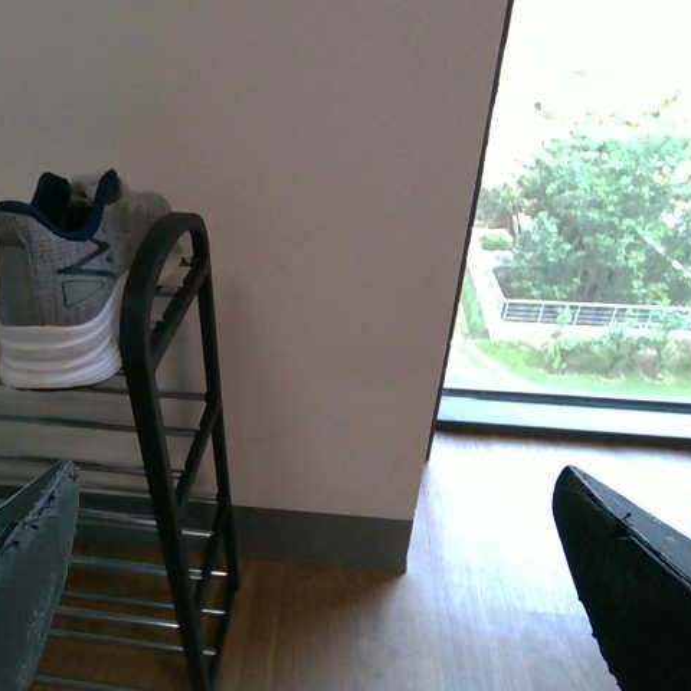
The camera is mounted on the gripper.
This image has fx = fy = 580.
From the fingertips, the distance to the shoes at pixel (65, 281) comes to 0.292 metres.
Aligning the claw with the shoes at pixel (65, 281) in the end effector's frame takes 0.134 metres to the left and 0.069 metres down.
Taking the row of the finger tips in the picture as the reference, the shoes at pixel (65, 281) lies above it.
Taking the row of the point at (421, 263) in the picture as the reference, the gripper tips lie below it.
